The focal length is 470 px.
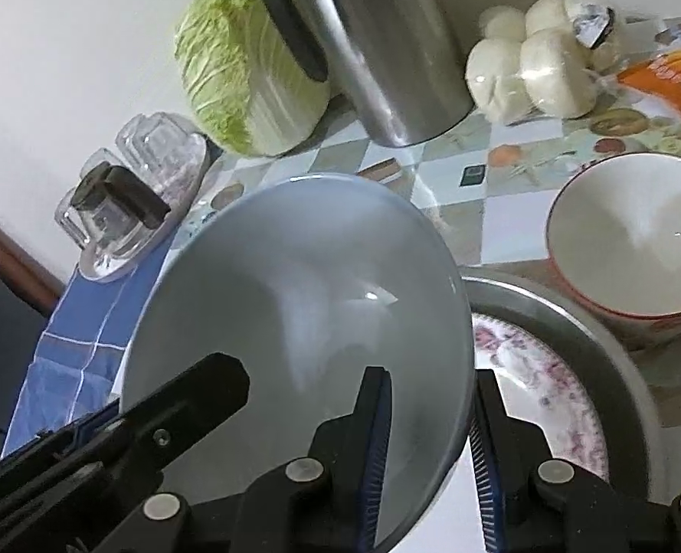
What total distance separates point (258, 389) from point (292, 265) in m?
0.05

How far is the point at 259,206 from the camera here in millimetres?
147

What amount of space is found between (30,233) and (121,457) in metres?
1.44

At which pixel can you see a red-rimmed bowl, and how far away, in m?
(649,239), 0.258 m

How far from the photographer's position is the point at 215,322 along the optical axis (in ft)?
0.52

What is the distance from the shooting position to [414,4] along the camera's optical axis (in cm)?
35.3

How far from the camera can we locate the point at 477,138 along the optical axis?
399 millimetres

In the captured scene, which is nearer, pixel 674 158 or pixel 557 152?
pixel 674 158

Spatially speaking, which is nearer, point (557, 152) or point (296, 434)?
point (296, 434)

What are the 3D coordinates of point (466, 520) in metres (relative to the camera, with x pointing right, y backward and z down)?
(0.061, -0.218, 0.130)

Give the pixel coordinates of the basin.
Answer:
(607, 354)

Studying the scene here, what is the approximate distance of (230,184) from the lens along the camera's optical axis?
0.57 m

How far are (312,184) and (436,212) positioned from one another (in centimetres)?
25.0

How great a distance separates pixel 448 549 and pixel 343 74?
391 millimetres

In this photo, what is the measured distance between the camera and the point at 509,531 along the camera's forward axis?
0.215 feet

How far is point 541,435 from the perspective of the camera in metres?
0.09

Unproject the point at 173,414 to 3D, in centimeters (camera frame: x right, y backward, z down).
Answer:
(-4.7, -12.1, 3.8)

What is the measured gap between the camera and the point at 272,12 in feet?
1.02

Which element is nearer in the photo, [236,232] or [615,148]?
[236,232]
